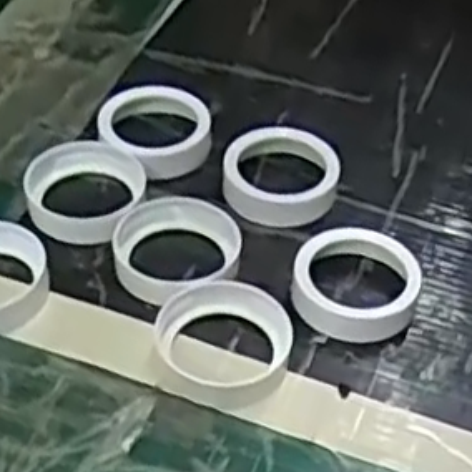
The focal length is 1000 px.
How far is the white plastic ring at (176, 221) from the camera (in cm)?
43.0
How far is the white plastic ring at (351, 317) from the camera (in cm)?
41.9
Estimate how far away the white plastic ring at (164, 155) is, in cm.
48.2
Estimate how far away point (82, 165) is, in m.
0.451
